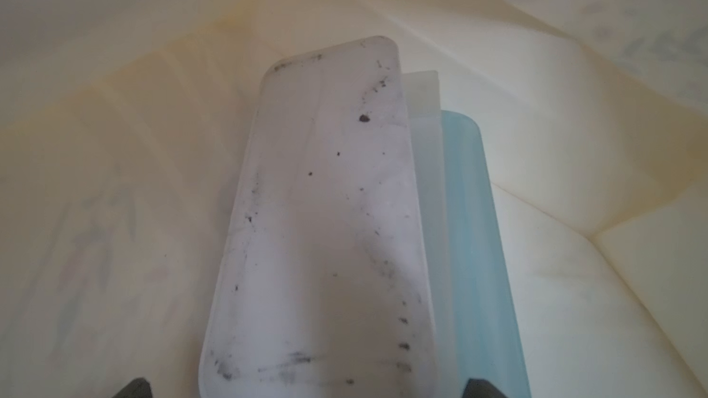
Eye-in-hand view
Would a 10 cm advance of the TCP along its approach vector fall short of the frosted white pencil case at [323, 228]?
no
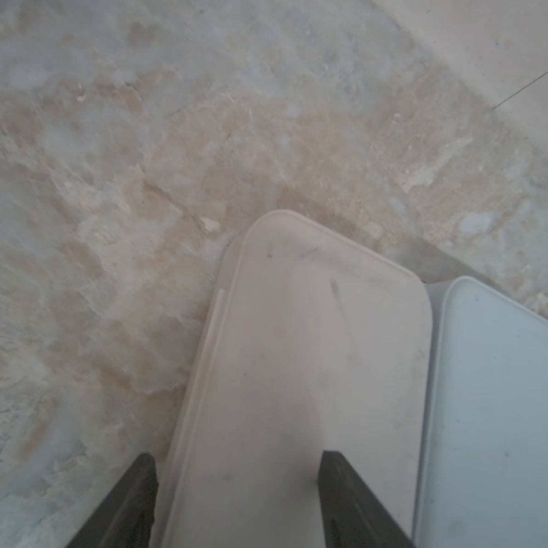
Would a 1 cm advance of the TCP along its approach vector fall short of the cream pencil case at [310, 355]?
yes
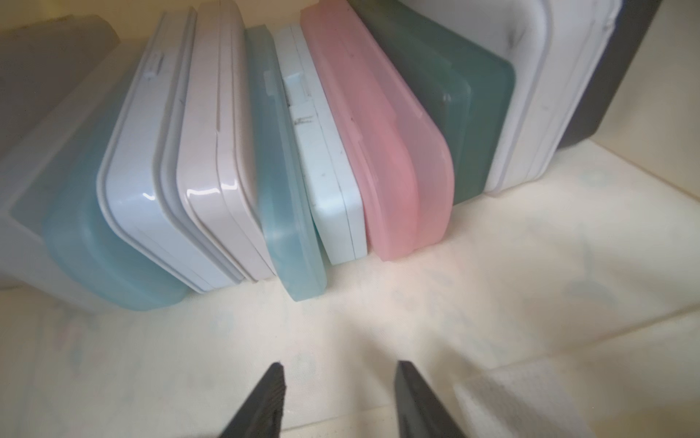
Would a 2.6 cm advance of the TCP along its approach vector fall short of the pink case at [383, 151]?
yes
